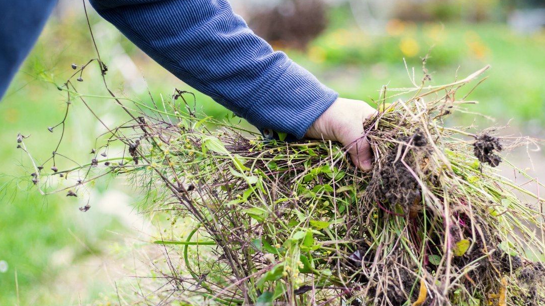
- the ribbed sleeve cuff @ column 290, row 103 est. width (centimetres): 9.3
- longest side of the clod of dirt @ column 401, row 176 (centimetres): 8.6
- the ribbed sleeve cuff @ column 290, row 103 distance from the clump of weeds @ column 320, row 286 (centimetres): 20.9
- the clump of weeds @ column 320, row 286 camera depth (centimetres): 74.1
